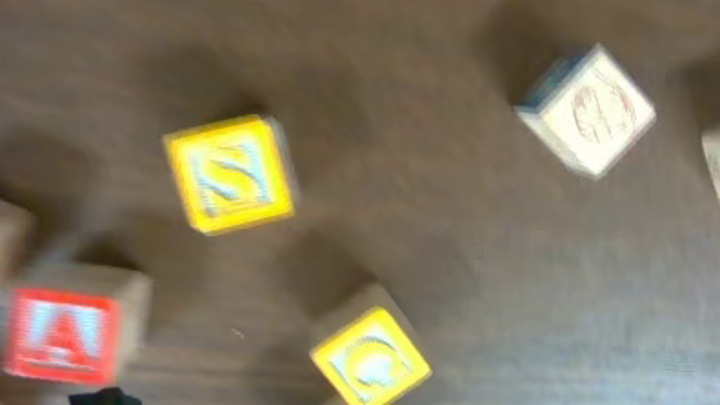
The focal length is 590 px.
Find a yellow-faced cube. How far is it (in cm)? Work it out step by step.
Pixel: (228, 155)
Edge pixels: (179, 187), (287, 162)
Size in the image = sqrt((287 - 179)^2 + (187 - 162)^2) = 111 px
True size: about 3.4 cm
Distance from the camera = focal length * true size / size in the image = 590 * 3.4 / 111 = 18.1 cm
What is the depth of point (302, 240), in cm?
22.4
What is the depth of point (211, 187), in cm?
18.6
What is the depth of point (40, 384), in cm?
22.0
